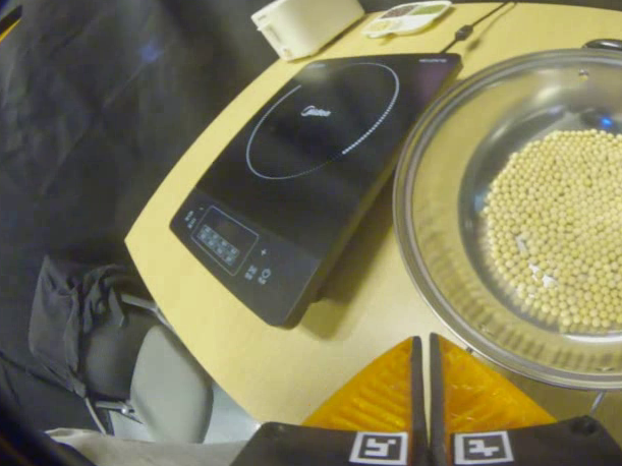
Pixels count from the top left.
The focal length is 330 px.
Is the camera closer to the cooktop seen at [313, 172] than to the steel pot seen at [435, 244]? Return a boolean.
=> false
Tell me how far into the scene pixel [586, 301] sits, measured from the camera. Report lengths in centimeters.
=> 15.6 cm
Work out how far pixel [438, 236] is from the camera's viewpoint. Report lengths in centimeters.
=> 20.9 cm
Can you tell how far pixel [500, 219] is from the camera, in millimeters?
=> 225 mm
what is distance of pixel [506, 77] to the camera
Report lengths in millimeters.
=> 203 mm
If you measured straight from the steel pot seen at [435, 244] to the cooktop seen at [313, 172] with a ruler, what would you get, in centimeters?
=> 13.0 cm
